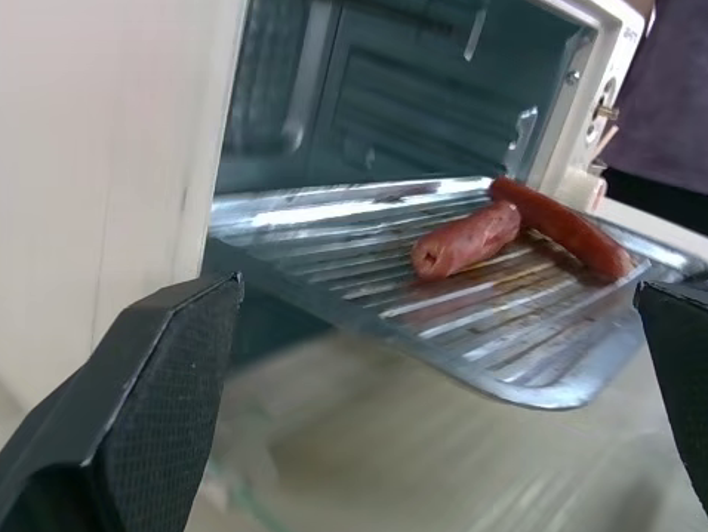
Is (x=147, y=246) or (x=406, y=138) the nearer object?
(x=147, y=246)

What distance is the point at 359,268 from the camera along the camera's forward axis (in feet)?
0.717

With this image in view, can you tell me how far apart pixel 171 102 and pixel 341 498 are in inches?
5.56

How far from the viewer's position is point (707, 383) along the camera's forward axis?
78 mm

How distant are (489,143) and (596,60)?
83mm

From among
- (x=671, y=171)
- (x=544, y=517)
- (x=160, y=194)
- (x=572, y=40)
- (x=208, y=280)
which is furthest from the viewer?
(x=671, y=171)

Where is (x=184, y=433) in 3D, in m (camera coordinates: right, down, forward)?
(-0.022, 0.022, 0.077)

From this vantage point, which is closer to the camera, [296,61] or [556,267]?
[556,267]

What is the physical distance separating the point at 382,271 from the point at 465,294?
32mm

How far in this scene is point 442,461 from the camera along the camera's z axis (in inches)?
9.06

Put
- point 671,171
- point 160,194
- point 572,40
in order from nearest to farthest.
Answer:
point 160,194, point 572,40, point 671,171

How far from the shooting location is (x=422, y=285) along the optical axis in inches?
8.64

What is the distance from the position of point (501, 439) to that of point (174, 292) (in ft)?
0.642

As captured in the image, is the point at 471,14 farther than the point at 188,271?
Yes

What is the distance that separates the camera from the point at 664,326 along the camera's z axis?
0.091 m

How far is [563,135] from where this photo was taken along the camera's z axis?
366 millimetres

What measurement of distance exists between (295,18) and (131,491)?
1.239 feet

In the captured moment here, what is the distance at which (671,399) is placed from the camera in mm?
87

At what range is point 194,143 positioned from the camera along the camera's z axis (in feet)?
0.417

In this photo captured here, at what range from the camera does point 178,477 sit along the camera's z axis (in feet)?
0.245

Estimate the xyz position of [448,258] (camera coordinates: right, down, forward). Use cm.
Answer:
(3.6, -0.3, 22.0)

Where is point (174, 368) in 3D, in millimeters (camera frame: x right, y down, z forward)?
(-22, 13, 74)

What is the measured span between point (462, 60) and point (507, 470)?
0.885 ft
